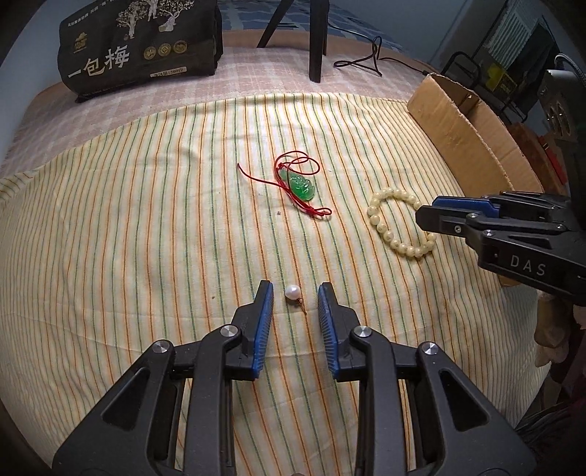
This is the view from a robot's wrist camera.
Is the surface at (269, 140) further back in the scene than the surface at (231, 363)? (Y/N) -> Y
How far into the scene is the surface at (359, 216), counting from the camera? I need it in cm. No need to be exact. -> 16 cm
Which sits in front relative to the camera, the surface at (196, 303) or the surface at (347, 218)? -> the surface at (196, 303)
